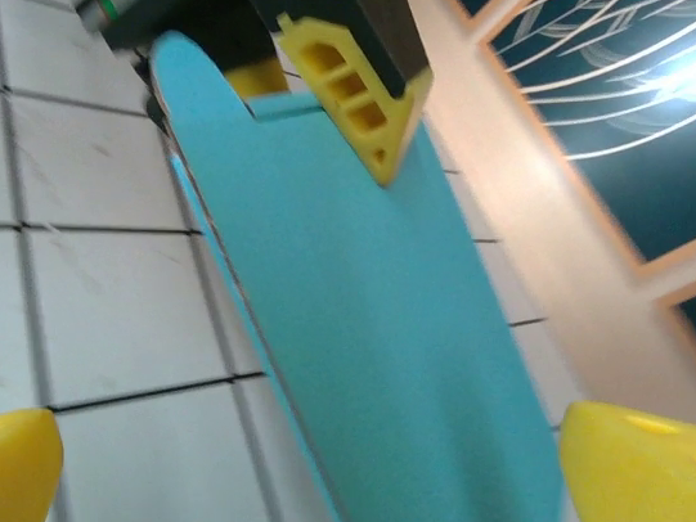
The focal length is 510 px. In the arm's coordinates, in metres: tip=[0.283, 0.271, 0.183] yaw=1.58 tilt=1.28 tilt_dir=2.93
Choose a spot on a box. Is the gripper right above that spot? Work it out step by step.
Box: pixel (373, 316)
Where the gripper would land: below the image
Offset right in the image ≈ 0.030 m
Offset up in the image ≈ 0.044 m
Image right, in the arm's axes = (cos(yaw), sin(yaw)) = (cos(1.58), sin(1.58)) = (-0.009, 1.000)
Image up, in the arm's axes = (-sin(yaw), cos(yaw)) = (-1.000, -0.009)
Move = offset right × image right + offset up × image up = 0.030 × (-0.009, 1.000) + 0.044 × (-1.000, -0.009) = (-0.044, 0.030) m
Target = tip + move = (0.283, 0.271) + (-0.044, 0.030) = (0.239, 0.301) m
Length of the move = √((-0.044)² + 0.030²) = 0.053 m
Lined up (within 0.02 m)? 0.053 ≥ 0.02, so no
